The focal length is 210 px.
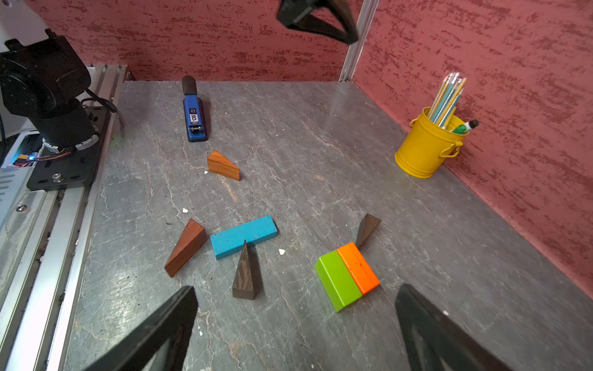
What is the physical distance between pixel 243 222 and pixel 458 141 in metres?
0.430

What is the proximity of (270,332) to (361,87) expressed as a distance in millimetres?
792

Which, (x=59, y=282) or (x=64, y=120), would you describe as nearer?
(x=59, y=282)

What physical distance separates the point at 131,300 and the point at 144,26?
60.2 cm

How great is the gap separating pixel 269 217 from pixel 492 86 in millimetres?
531

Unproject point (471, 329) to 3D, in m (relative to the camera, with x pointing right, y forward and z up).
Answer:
(0.241, 0.282, -0.186)

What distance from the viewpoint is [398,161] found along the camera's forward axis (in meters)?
0.494

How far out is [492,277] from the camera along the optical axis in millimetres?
340

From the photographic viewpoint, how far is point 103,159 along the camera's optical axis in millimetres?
352

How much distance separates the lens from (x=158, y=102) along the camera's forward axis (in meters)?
0.484

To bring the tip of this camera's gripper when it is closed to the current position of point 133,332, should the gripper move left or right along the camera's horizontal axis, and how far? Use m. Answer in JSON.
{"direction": "left", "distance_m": 0.052}

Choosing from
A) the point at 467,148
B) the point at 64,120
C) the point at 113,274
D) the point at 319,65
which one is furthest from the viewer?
the point at 319,65

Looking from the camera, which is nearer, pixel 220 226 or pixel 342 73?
pixel 220 226

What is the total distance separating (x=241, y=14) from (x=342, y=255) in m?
0.645

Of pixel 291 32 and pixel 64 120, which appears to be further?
pixel 291 32

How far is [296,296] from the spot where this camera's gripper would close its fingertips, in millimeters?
194

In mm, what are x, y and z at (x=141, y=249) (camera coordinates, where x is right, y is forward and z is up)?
(-198, 271, -82)

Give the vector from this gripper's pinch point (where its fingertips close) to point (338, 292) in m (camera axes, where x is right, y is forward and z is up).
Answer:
(0.055, 0.159, -0.075)

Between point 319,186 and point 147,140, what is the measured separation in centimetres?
34.1

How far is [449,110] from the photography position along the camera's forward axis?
0.424 m

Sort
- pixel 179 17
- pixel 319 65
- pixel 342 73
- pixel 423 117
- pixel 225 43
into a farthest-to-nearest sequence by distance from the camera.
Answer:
1. pixel 342 73
2. pixel 319 65
3. pixel 225 43
4. pixel 179 17
5. pixel 423 117

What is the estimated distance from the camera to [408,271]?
0.321 metres

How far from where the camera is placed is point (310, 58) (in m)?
0.747

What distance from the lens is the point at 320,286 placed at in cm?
28.2

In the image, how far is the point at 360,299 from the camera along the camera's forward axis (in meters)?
0.281

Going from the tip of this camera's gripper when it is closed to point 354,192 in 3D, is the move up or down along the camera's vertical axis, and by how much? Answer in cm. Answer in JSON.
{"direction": "up", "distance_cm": 3.0}

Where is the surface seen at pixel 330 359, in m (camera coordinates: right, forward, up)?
(0.042, 0.234, -0.186)
